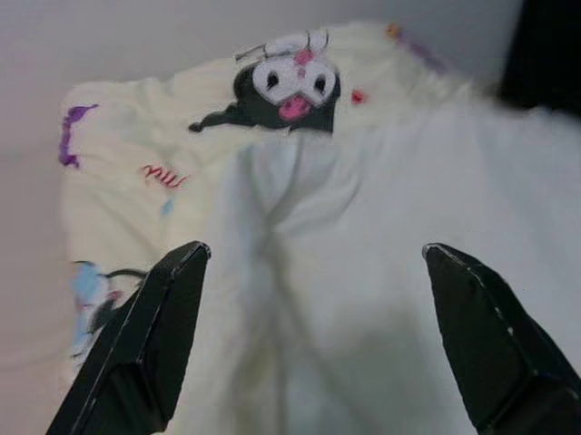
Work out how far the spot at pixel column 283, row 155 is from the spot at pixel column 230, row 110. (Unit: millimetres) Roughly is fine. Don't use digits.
Two hundred forty millimetres
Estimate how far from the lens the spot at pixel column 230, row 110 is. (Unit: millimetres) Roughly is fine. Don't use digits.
Five hundred thirty-five millimetres
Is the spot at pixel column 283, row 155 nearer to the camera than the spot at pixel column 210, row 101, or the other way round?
The spot at pixel column 283, row 155
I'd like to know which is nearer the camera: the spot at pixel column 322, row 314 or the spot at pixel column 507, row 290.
The spot at pixel column 507, row 290
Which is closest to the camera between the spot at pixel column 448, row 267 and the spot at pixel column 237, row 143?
The spot at pixel column 448, row 267
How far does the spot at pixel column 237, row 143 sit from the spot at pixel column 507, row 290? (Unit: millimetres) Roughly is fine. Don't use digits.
Four hundred thirty-seven millimetres
